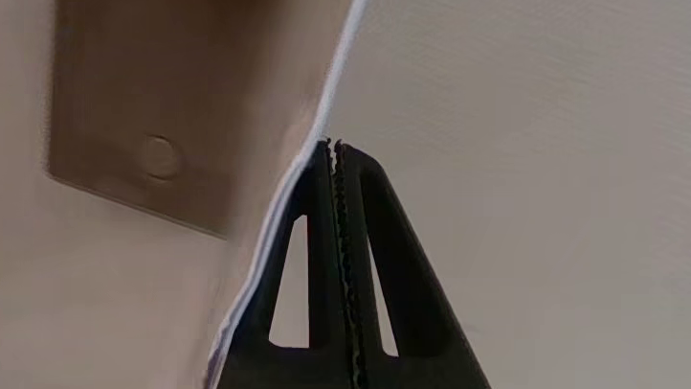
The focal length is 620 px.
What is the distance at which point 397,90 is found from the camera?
16.3 cm

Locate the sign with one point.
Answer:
(282, 66)

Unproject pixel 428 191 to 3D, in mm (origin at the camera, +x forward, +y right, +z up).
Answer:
(176, 22, 1)

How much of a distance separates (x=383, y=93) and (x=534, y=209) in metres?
0.052

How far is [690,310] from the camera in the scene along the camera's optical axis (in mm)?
180

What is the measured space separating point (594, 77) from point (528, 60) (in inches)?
0.61

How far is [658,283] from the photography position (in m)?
0.178

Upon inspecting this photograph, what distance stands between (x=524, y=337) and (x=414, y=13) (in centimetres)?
10.5

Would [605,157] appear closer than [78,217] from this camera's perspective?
Yes

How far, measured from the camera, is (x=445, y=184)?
174 mm

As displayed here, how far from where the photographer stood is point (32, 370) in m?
0.266

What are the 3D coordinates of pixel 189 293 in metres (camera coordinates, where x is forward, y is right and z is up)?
(0.216, -0.057, -0.036)

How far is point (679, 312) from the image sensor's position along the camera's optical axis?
181mm

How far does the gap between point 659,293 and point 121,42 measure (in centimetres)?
16.5

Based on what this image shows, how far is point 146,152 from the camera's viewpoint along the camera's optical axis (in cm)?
18.5

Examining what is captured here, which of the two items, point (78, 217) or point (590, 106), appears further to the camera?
point (78, 217)

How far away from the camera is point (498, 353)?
20.1cm
